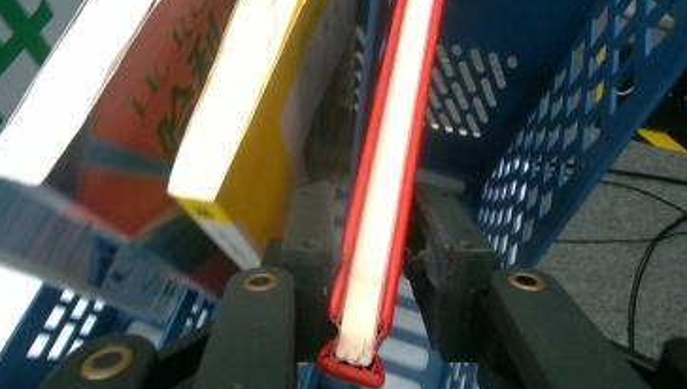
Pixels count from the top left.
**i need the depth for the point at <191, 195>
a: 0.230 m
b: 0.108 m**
b

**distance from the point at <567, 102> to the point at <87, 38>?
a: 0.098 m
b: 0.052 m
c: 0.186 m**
c

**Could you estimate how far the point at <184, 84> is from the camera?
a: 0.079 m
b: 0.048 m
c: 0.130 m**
c

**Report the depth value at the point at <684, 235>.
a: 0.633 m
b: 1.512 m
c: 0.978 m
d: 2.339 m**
c

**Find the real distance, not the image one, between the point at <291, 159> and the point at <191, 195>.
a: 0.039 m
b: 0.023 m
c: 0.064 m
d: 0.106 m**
c

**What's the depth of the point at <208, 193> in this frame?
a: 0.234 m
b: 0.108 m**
b

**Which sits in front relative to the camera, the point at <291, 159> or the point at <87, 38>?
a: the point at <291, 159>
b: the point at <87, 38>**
b

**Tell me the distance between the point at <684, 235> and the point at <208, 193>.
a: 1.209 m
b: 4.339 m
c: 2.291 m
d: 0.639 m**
a

